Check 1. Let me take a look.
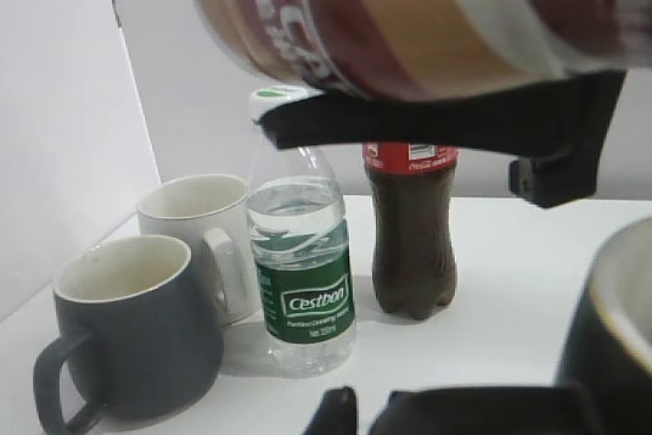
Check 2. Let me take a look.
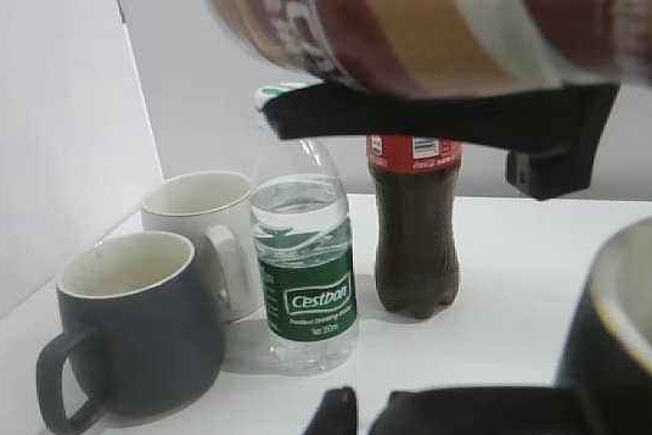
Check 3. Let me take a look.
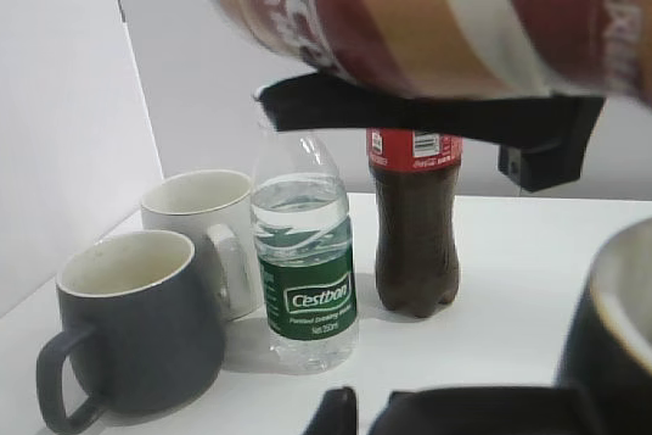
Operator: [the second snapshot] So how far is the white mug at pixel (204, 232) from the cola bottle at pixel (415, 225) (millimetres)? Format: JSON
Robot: {"answer_mm": 142}
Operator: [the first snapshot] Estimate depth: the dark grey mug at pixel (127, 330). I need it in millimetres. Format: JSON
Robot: {"answer_mm": 328}
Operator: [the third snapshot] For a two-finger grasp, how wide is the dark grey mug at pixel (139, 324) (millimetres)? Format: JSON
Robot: {"answer_mm": 102}
